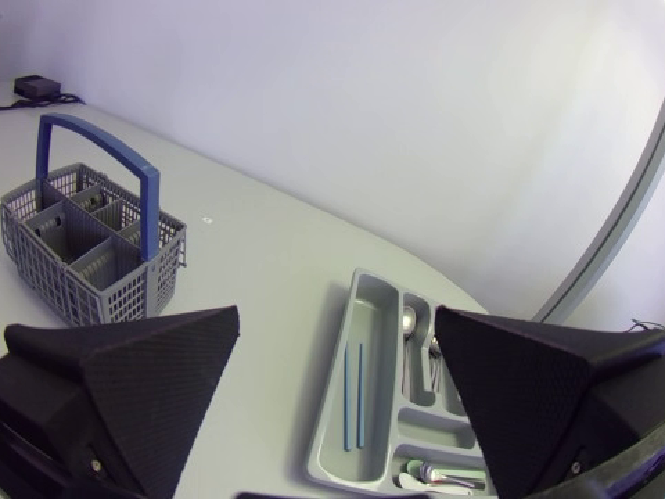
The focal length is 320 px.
**Question:** quick q: pixel x=467, y=129 under 90 cm from the cam?
**Answer:** Yes.

**Question:** quick q: pixel x=270, y=61 under 200 cm from the cam?
**Answer:** Yes.

**Question:** quick q: pixel x=559, y=101 under 35 cm from the cam?
**Answer:** No.

